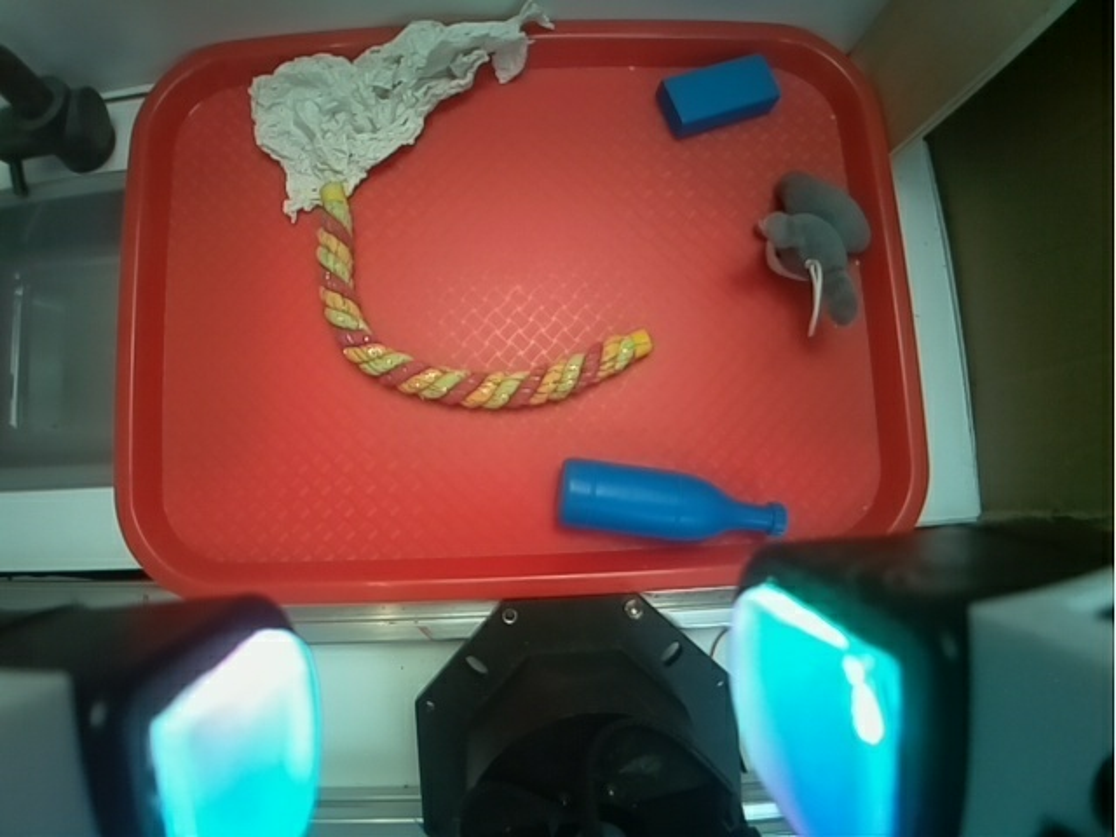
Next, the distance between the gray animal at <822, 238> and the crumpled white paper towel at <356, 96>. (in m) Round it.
~0.26 metres.

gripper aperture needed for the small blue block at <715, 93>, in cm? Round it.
~3 centimetres.

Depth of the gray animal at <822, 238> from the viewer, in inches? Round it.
~11 inches.

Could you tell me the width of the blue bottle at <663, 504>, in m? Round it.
~0.03 metres.

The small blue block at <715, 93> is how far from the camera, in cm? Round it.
~31 centimetres.

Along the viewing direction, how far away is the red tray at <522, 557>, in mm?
~289 millimetres.

